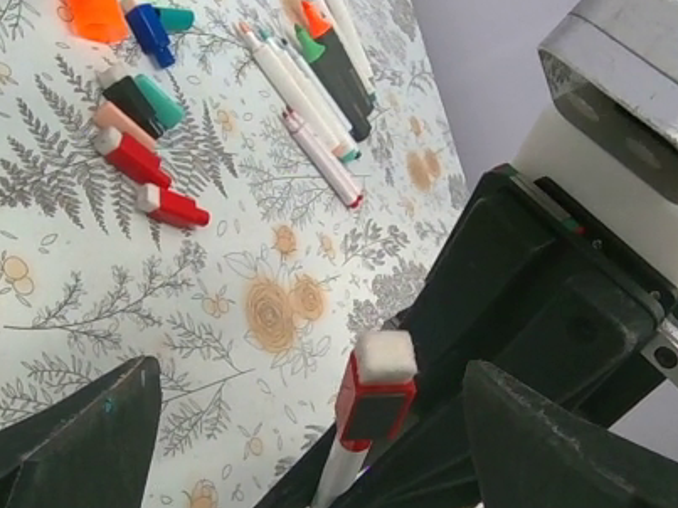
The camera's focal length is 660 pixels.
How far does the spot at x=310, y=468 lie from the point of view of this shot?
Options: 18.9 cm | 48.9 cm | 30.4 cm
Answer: 18.9 cm
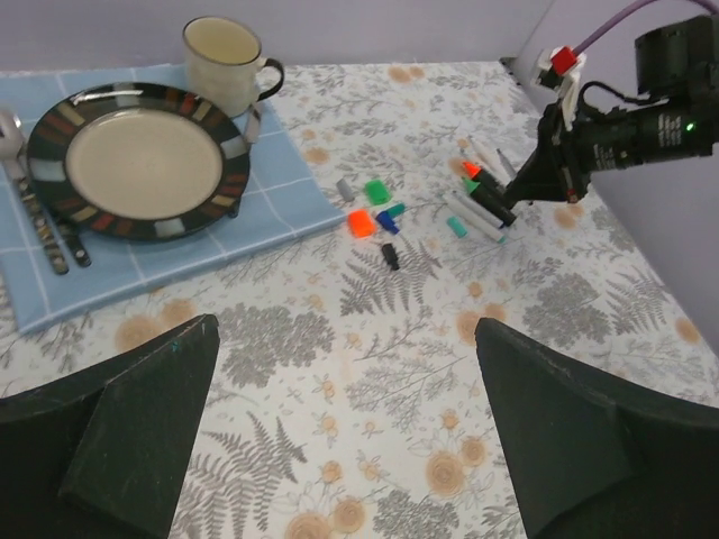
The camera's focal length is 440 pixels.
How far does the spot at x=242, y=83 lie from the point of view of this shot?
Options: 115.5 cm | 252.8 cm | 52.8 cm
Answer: 52.8 cm
